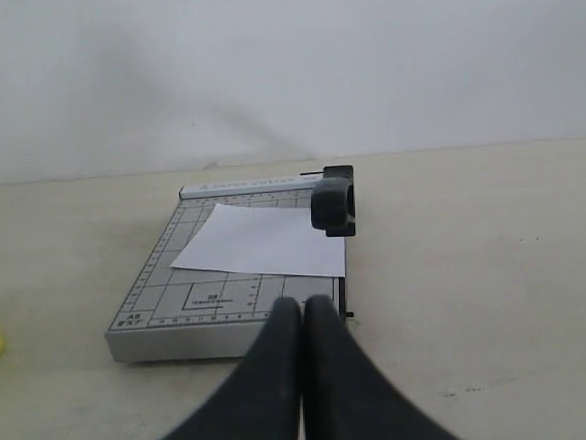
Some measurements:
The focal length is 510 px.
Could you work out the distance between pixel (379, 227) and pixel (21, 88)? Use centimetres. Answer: ~51.8 centimetres
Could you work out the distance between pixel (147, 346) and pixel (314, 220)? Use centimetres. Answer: ~21.5 centimetres
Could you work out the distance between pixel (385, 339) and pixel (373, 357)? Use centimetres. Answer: ~2.0 centimetres
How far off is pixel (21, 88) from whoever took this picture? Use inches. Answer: ~27.2 inches
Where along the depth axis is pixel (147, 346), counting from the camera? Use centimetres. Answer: ~39.8 centimetres
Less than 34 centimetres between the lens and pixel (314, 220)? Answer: Yes
